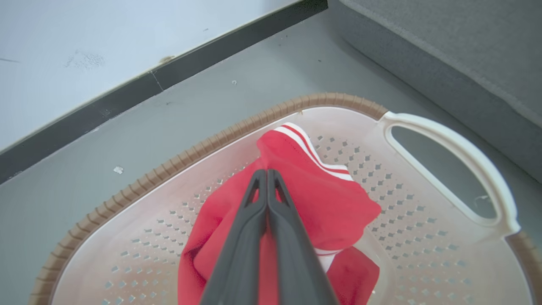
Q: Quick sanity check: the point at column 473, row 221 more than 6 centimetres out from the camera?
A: Yes.
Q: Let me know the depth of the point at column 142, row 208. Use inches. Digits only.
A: 5.9
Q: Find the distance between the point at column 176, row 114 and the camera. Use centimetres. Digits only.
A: 35.7
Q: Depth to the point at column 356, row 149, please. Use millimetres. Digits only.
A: 198
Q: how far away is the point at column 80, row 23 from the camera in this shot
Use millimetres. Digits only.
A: 250
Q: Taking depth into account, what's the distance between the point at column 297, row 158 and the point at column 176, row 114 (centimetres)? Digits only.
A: 29.8
